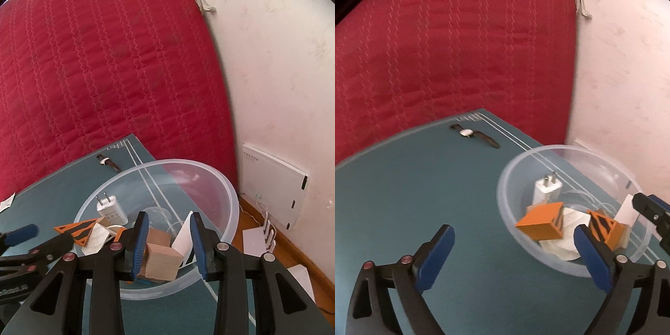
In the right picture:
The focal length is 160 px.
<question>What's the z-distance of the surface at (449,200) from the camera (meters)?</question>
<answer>The depth is 0.219 meters.</answer>
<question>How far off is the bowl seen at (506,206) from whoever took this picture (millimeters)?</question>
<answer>The bowl seen at (506,206) sits about 167 millimeters away.</answer>
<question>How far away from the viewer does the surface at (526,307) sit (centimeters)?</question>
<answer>The depth is 10.6 centimeters.</answer>
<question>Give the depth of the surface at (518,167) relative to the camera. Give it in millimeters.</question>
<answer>About 233 millimeters.</answer>
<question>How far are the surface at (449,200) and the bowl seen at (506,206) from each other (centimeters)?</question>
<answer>9.8 centimeters or so.</answer>
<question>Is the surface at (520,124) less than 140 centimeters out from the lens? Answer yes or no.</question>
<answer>Yes</answer>
